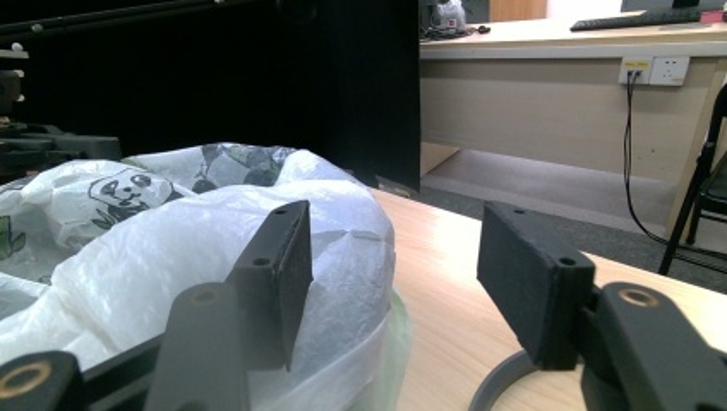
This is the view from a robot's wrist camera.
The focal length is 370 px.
The camera is separated from the spot at column 108, row 302 by 11.2 centimeters.
Comparing the spot at column 110, row 312 and the spot at column 396, row 88, the smaller distance from the camera belongs to the spot at column 110, row 312.
From where the picture was taken, the spot at column 702, row 310 is about 39.5 centimeters away.
Between the spot at column 78, row 103 and the spot at column 306, row 59, the one that lies farther from the camera is the spot at column 306, row 59.
